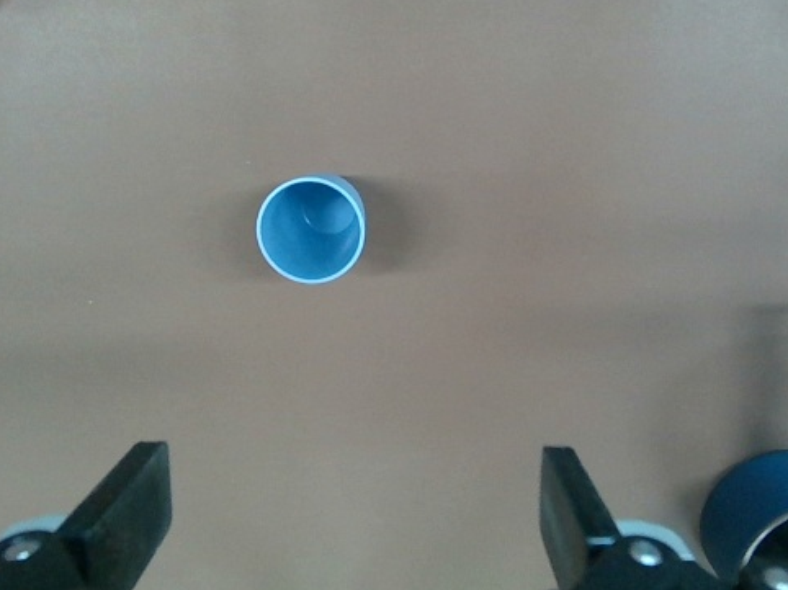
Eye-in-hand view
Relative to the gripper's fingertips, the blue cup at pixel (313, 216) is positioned 2.5 in left, 1.1 in up and 15.7 in forward.
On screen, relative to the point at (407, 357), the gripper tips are lower.
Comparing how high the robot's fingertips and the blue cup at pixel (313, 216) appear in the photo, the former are lower.
